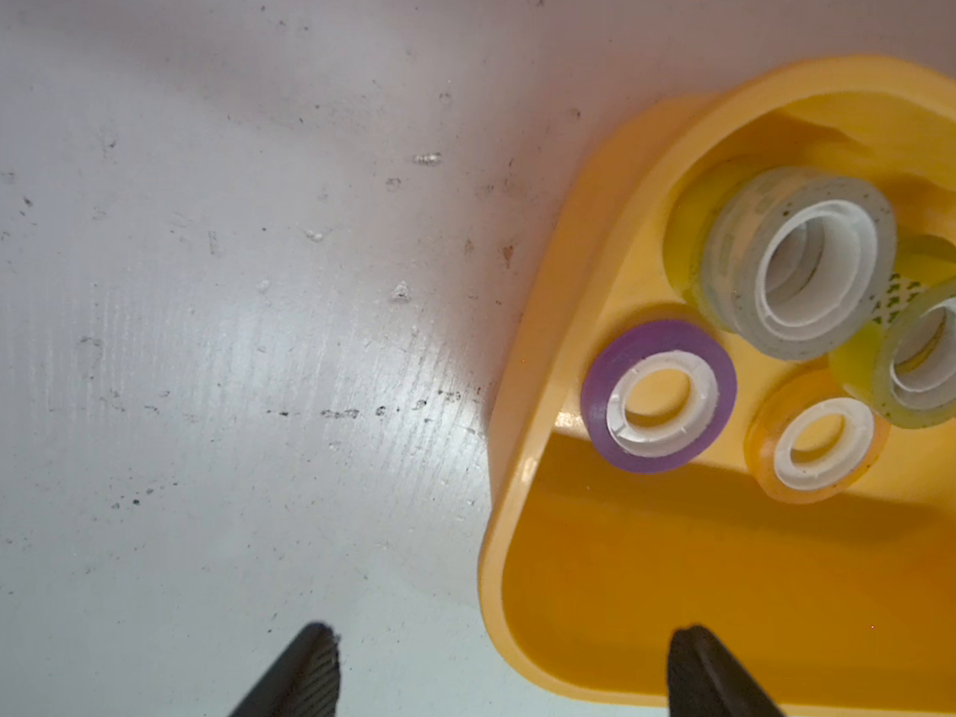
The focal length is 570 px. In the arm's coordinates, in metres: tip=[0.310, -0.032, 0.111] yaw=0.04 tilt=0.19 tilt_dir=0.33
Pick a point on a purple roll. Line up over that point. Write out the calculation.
Purple roll: pixel (669, 344)
Where the gripper would land: (442, 375)
Offset right in the image ≈ 0.073 m
Offset up in the image ≈ 0.009 m
Image right, in the arm's axes = (cos(yaw), sin(yaw)) = (cos(0.04), sin(0.04)) = (0.999, 0.040)
Image up, in the arm's axes = (-sin(yaw), cos(yaw)) = (-0.040, 0.999)
Move = offset right × image right + offset up × image up = 0.073 × (0.999, 0.040) + 0.009 × (-0.040, 0.999) = (0.073, 0.012) m
Goal = tip + move = (0.310, -0.032) + (0.073, 0.012) = (0.383, -0.020) m
Distance to move = √(0.073² + 0.012²) = 0.074 m
Already lined up (within 0.02 m)? 0.074 ≥ 0.02, so no
